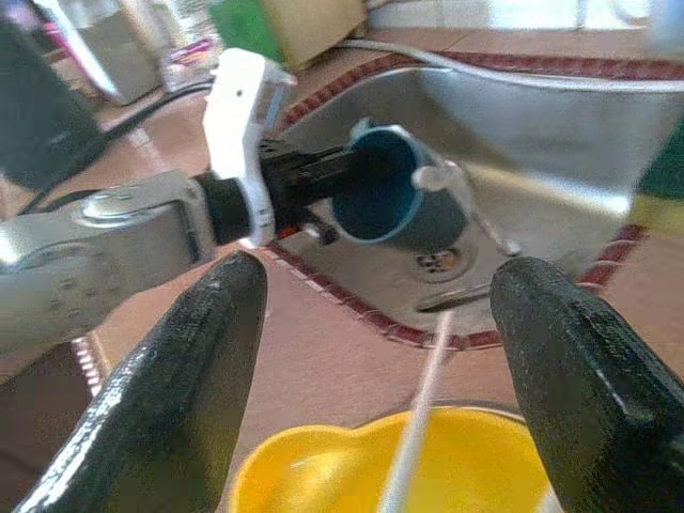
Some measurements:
Please tell me the depth of the surface at 50,343 as seen from the camera. Reply in plain English.
Approximately 20.7 centimeters.

how far away is the surface at 310,360 from the camera in this shot
Reply in plain English.
25.4 centimeters or so.

Work out how far the surface at 594,436 is from the camera's viewpoint. Reply in plain English.
That's 6.4 centimeters.

Which one's further back, the surface at 13,230 or the surface at 150,76? Reply in plain English.
The surface at 150,76 is deeper.

